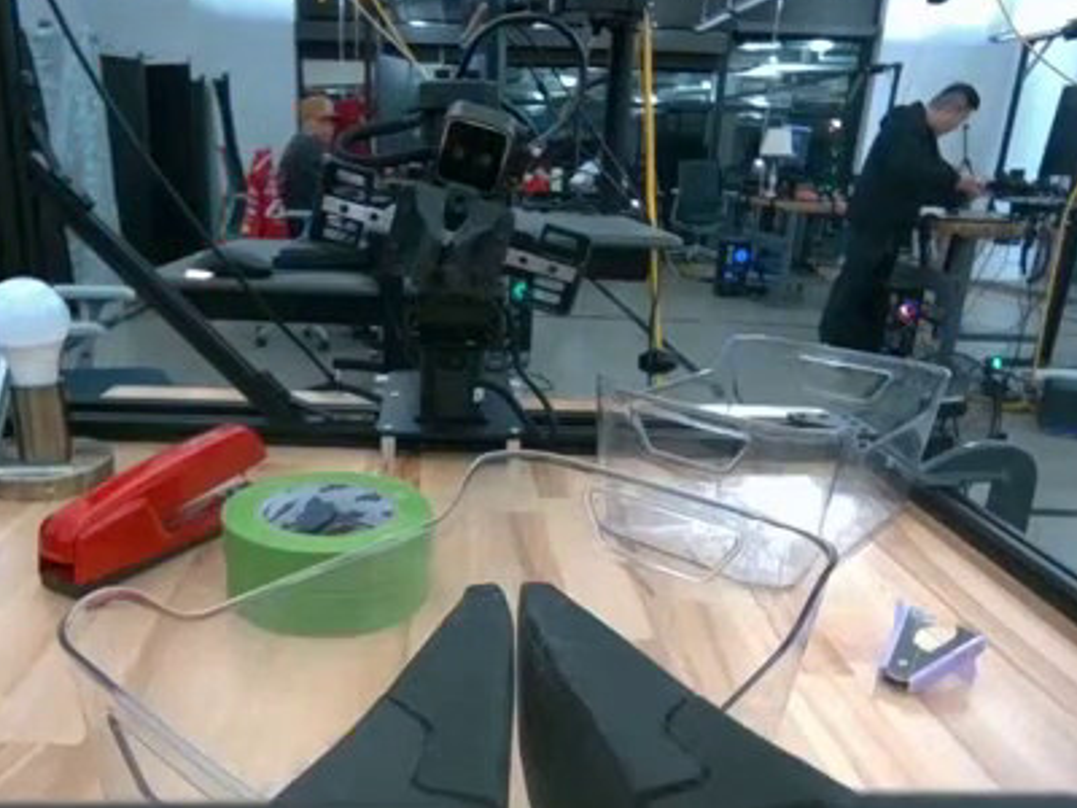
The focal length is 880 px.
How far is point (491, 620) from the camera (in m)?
0.092
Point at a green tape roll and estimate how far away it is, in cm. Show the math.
Location: (300, 518)
Edge pixels: (227, 553), (429, 553)
Apparent span = 429 - 227 = 202 px
True span: about 11.2 cm
Distance = focal length * true span / apparent span = 880 * 11.2 / 202 = 48.8 cm
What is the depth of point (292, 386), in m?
1.577
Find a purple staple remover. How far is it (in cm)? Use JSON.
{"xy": [911, 666], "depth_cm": 43.7}
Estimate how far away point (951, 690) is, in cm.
43.7
